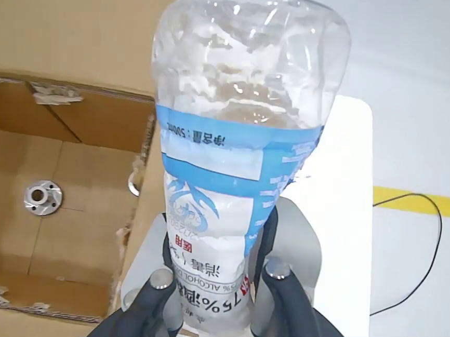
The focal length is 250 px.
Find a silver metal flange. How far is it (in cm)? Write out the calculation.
Location: (42, 198)
Edge pixels: (24, 198), (62, 198)
Size in pixels = 62 − 24 = 38 px
True size ≈ 5.5 cm
Distance from the camera = focal length × true size / size in pixels = 250 × 5.5 / 38 = 36.2 cm
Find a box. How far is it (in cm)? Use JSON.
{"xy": [26, 80], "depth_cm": 26.1}
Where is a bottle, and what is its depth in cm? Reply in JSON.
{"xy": [248, 66], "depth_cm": 6.0}
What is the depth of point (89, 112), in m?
0.309
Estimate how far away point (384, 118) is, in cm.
124.1
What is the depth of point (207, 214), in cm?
7.8
